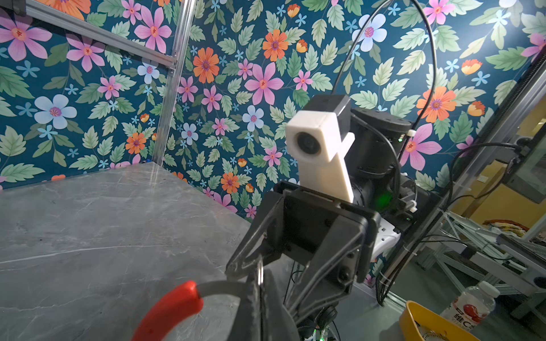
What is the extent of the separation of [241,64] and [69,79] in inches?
19.41

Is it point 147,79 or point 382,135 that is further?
point 147,79

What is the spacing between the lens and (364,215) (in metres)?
0.157

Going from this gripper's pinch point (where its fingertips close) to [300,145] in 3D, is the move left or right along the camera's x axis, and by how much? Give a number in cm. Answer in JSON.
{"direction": "right", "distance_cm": 3.0}

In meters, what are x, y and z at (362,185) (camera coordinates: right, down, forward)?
(0.113, 0.014, 0.214)

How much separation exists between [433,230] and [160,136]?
104.0 centimetres

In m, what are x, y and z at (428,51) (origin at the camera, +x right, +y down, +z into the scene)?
(0.444, -0.302, 0.508)

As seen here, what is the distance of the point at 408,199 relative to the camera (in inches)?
10.08

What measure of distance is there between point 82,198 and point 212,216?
362 millimetres

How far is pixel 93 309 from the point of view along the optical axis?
33.5 centimetres

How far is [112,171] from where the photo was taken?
67.7 centimetres

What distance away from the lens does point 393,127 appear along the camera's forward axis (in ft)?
0.623

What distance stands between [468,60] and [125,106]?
1.024m

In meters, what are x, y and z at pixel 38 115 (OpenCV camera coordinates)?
(-0.566, -0.137, 0.483)

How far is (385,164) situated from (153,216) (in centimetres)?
60.1

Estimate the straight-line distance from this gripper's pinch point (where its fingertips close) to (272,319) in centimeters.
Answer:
3.1

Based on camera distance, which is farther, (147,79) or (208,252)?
(147,79)

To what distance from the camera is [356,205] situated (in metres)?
0.166

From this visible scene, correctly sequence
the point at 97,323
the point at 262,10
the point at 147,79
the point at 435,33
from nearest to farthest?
the point at 97,323 < the point at 435,33 < the point at 262,10 < the point at 147,79

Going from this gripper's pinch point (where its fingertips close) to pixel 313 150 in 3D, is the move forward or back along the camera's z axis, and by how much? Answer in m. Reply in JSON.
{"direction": "forward", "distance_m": 0.045}

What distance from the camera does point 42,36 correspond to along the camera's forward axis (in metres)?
0.435

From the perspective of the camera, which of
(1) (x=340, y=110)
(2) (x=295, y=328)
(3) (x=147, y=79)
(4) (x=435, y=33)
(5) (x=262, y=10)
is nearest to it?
(2) (x=295, y=328)

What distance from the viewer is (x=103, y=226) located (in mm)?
482

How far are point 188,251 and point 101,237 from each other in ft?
0.660

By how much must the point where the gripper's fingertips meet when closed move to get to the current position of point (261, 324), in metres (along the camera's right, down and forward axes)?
(0.001, -0.004, -0.031)

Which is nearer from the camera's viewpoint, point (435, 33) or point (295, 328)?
point (295, 328)

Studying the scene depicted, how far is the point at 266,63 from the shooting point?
65.7cm
